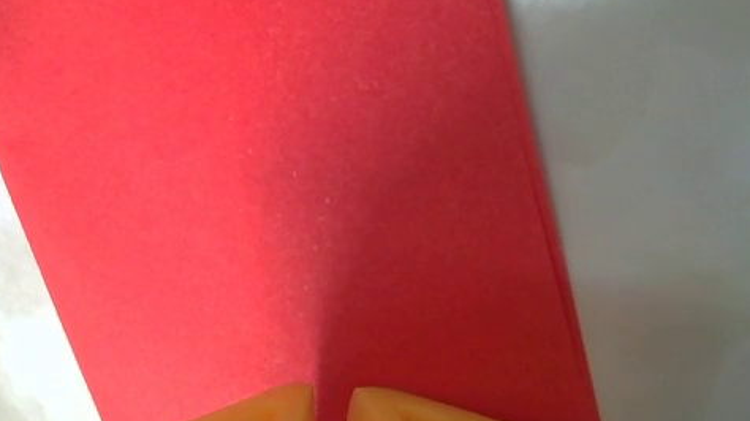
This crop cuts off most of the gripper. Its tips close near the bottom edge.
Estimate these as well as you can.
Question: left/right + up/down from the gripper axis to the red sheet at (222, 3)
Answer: Move 0.015 metres to the left and 0.058 metres up.

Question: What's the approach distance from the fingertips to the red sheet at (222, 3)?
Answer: About 0.010 metres, forward only.

